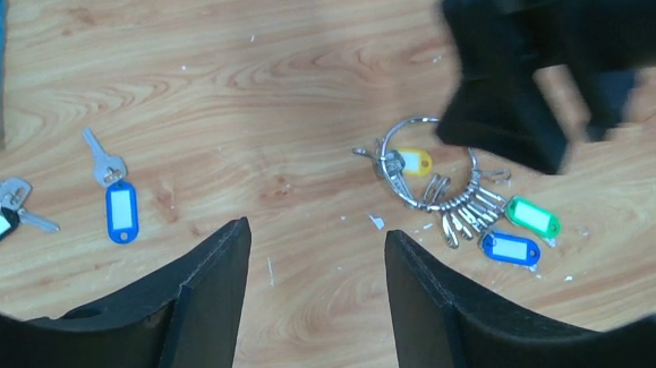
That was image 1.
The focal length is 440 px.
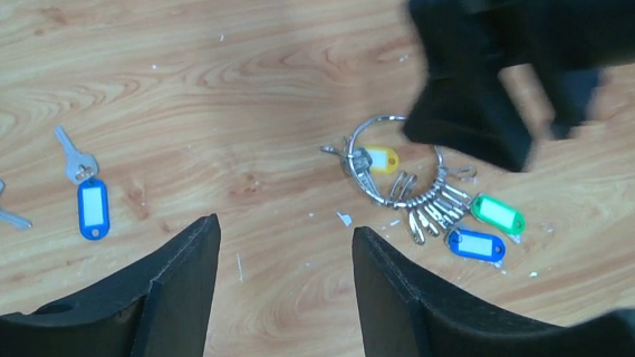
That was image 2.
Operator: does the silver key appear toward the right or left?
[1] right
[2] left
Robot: [2]
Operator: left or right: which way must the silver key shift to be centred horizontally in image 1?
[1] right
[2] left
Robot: [1]
